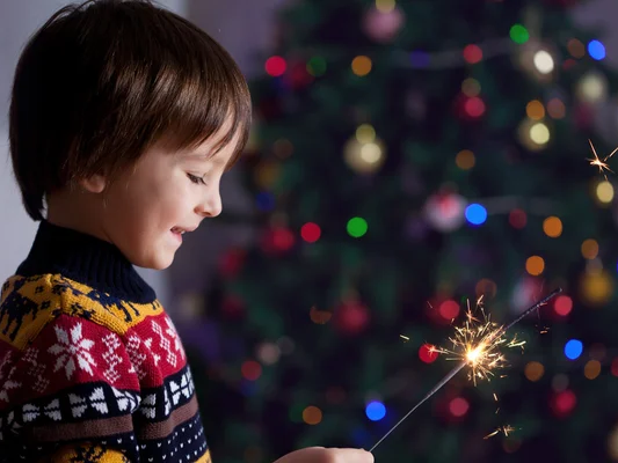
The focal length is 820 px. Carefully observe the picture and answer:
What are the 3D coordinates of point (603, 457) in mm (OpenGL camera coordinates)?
(834, -642, -2311)

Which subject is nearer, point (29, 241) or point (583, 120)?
point (29, 241)

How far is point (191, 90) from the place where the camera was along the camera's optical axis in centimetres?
89

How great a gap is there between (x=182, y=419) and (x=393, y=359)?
1.24m

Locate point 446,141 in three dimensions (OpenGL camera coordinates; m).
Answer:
(0.36, 0.23, -2.13)

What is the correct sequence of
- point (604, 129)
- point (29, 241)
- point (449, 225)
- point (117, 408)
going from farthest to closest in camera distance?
point (604, 129), point (449, 225), point (29, 241), point (117, 408)

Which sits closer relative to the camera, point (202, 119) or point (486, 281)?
point (202, 119)

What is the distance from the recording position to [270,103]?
2209 mm

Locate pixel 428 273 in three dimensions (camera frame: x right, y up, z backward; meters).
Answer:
(0.31, -0.11, -2.12)

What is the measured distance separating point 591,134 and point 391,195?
61 centimetres

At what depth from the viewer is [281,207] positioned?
218 cm

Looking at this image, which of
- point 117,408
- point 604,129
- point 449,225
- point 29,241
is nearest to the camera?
point 117,408

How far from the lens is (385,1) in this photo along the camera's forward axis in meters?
2.12

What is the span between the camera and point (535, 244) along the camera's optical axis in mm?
2180

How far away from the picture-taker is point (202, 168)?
92 centimetres

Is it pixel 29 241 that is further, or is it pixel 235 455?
pixel 235 455

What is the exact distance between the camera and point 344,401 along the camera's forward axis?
2.14 m

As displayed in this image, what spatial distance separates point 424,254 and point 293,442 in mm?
626

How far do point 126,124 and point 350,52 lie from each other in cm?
138

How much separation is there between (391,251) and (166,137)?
1.32 m

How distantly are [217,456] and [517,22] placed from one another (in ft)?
4.71

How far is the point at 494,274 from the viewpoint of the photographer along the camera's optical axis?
2134 millimetres

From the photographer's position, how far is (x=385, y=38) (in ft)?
7.01
